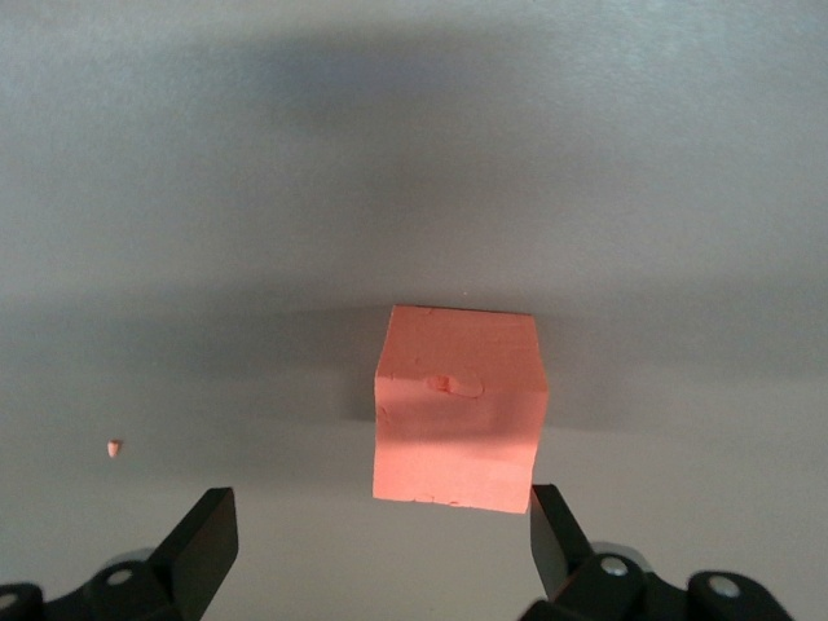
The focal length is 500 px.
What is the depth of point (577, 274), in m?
0.217
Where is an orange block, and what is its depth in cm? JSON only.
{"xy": [461, 393], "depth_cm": 18.2}
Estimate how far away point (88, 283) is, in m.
0.256
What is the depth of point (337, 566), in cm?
33.0
